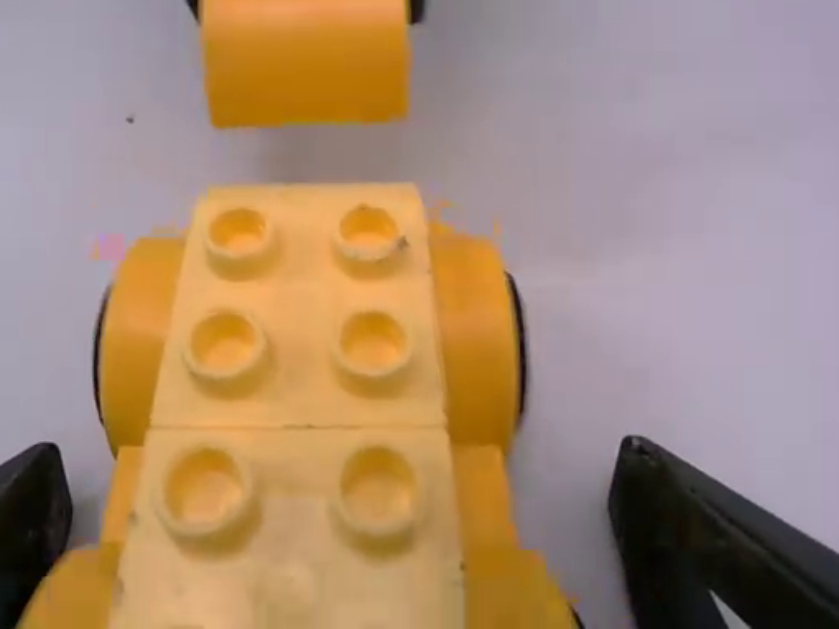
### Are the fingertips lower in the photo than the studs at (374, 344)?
Yes.

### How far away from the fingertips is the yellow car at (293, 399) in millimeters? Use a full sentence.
The separation between the fingertips and the yellow car at (293, 399) measures 31 mm.

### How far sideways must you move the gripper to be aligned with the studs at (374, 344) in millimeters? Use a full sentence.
I need to move sideways to line up with the studs at (374, 344), and the move is 4 mm to the right.

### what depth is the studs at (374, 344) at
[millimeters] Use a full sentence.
The estimated depth of the studs at (374, 344) from the camera is 75 mm.

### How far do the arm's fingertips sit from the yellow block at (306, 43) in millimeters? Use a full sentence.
The yellow block at (306, 43) lies roughly 66 mm from the fingertips.

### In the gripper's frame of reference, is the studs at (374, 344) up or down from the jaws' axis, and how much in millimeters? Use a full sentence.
Looking through the wrist camera, the vertical separation between the gripper's forward line and the studs at (374, 344) is 29 mm up.

